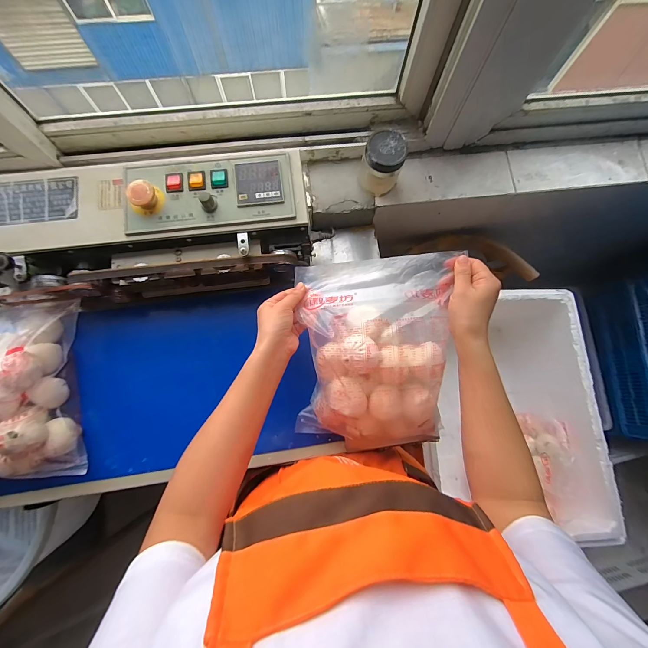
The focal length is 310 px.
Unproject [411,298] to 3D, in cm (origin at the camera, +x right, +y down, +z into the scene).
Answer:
(12.2, -3.5, 42.5)

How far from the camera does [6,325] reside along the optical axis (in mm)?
483

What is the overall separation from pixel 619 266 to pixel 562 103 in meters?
0.777

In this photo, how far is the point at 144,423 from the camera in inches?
22.43

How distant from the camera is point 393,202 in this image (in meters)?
0.671

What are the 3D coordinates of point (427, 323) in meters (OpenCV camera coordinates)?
(0.140, 0.000, 0.412)

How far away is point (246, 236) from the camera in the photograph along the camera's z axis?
1.494 feet

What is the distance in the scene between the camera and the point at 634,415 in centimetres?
110.3

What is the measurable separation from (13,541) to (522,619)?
116.6 centimetres

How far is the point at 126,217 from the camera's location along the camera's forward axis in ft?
1.469

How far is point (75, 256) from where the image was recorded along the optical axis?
0.453 meters

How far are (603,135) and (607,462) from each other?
74.0 centimetres

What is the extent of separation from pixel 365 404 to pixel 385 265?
0.200 metres

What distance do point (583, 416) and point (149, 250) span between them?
0.982 metres

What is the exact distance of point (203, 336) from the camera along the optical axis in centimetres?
67.3

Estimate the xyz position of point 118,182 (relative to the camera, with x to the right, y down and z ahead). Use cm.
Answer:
(-30.8, -21.1, 45.7)

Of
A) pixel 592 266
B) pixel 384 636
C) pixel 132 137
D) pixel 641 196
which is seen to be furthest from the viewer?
pixel 592 266

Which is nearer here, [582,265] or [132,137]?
[132,137]

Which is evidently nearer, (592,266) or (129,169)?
(129,169)

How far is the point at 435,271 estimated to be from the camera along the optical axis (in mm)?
427

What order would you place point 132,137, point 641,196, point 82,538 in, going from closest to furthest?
point 132,137 → point 82,538 → point 641,196

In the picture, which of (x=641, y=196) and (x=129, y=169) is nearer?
(x=129, y=169)

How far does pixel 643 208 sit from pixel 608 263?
219 mm
